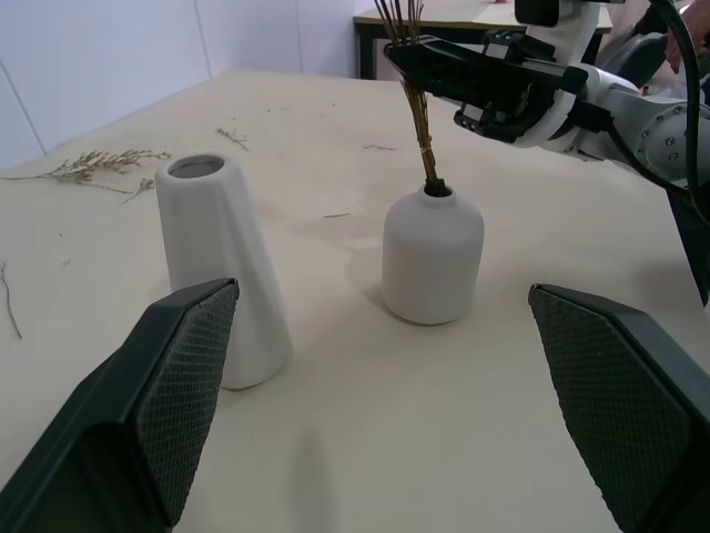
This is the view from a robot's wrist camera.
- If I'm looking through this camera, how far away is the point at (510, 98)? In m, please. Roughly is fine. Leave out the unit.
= 0.26
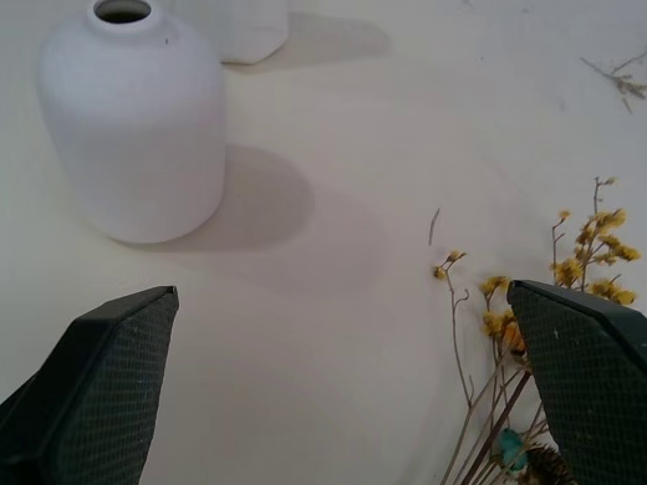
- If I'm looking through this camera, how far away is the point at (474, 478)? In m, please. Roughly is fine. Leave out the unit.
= 0.20
